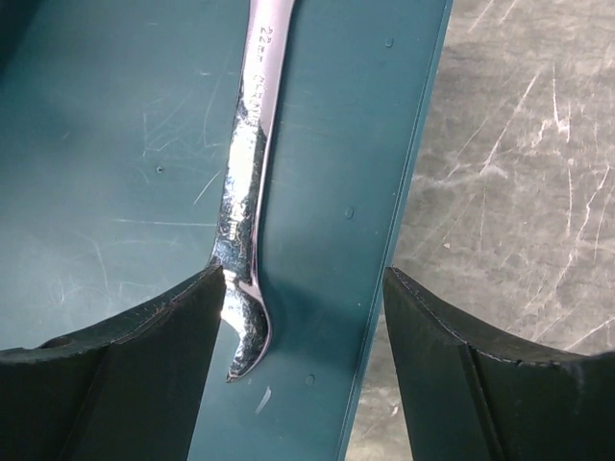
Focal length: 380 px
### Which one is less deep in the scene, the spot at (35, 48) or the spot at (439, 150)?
spot at (35, 48)

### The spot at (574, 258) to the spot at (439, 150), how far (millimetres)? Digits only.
149

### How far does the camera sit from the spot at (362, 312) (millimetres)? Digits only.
174

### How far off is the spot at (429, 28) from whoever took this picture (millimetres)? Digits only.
169

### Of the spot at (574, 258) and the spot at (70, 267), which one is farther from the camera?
spot at (574, 258)

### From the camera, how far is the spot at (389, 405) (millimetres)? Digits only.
335

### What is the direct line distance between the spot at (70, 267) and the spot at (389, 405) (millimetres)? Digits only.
277

